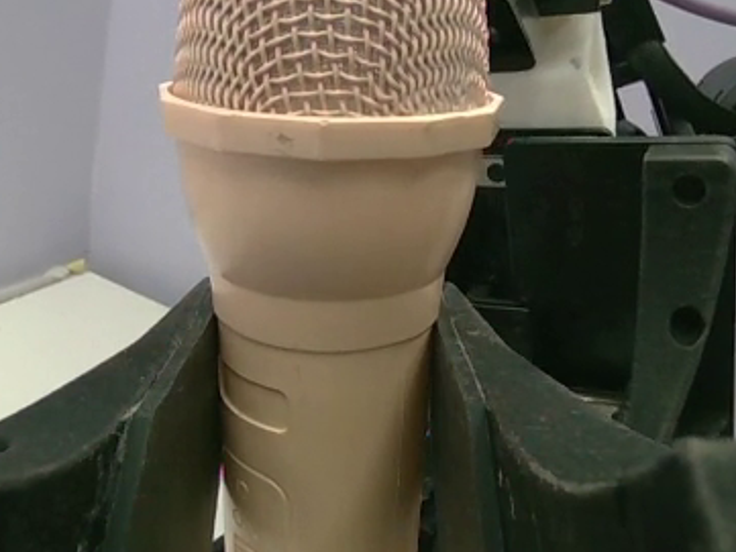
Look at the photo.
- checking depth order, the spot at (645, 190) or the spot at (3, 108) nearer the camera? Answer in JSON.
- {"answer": "spot at (645, 190)"}
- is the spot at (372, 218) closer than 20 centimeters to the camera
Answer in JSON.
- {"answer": true}
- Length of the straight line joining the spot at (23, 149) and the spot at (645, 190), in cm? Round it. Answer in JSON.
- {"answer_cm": 73}
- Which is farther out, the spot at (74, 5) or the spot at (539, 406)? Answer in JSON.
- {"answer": "spot at (74, 5)"}
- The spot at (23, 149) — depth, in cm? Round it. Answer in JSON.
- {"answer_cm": 79}
